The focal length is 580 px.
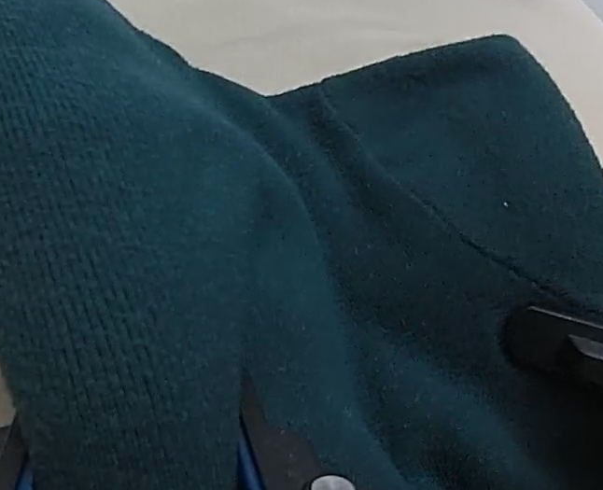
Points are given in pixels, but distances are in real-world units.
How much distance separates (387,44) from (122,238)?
0.43 metres

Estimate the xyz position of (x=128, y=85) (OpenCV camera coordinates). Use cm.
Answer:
(-3.0, -2.9, 9.8)

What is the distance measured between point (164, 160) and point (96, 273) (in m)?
0.03

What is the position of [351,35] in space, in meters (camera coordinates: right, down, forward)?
(0.047, -0.168, 0.449)

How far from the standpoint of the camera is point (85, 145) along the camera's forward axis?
8.7 centimetres

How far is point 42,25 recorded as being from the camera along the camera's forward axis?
3.76 inches

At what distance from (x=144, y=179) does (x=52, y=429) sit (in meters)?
0.04

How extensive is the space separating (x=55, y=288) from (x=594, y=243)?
0.624ft

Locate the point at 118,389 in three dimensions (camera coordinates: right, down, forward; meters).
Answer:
(-0.025, 0.021, 0.076)

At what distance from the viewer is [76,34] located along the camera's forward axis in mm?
99

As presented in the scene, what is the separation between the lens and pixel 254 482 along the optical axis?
0.267 ft

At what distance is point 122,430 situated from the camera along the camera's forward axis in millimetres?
75

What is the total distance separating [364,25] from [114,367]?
1.477 ft

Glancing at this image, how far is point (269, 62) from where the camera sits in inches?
14.99

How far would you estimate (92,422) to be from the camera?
0.07 m

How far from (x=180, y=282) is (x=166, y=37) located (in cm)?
31.2

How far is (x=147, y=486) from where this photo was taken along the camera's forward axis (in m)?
0.07

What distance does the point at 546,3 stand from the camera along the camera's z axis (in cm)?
79.2
